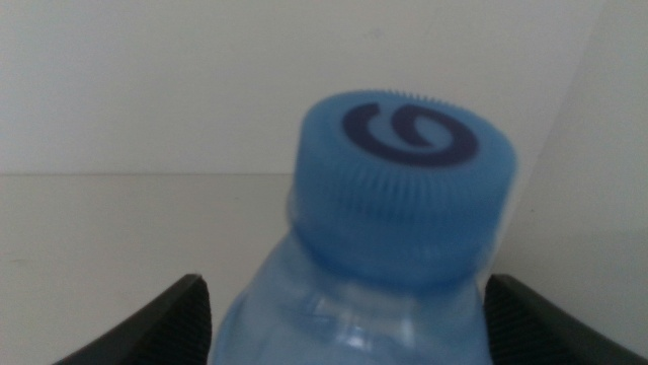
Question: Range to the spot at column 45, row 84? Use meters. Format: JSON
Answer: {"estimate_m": 0.275}

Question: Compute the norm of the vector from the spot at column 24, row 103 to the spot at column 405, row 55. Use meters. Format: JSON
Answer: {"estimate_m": 0.243}

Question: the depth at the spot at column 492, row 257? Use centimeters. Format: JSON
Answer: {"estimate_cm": 43.7}

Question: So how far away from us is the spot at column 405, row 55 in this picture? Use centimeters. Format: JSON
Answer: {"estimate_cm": 31.3}

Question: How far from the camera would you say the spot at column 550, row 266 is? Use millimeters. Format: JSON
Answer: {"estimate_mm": 373}

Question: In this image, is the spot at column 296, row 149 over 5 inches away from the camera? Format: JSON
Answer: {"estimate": true}

